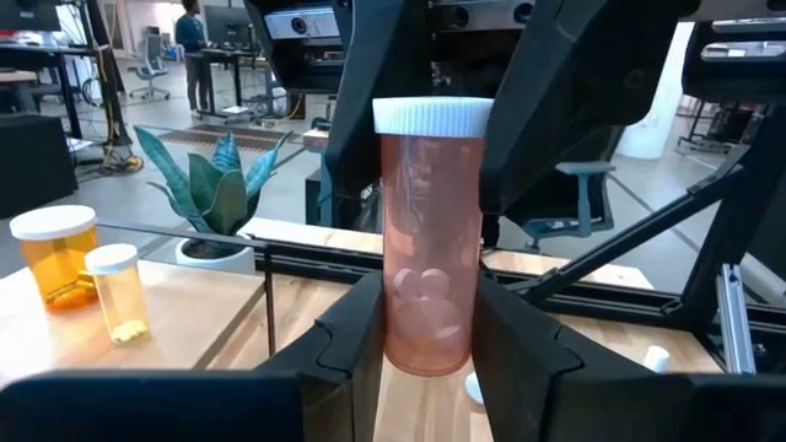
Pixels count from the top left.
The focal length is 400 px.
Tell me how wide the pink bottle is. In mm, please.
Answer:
21
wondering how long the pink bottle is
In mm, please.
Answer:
62
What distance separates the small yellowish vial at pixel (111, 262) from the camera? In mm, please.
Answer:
239
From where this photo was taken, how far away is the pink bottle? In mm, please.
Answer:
78
